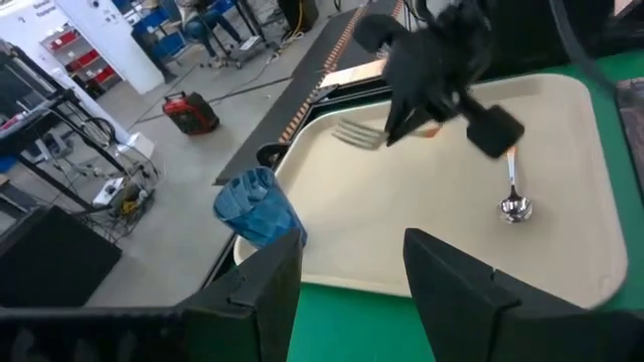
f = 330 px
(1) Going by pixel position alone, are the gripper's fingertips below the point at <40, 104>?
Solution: Yes
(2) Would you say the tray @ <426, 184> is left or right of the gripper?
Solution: Right
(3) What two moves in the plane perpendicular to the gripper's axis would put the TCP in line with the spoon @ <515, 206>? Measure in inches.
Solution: 7.7 in to the right, 3.4 in down
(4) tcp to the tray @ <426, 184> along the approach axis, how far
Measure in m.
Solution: 0.316 m
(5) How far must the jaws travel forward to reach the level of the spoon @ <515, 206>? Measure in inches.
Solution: 8.8 in
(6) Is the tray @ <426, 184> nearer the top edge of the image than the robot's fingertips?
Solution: Yes
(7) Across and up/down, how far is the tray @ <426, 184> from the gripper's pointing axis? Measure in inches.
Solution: 4.9 in to the right, 3.7 in down
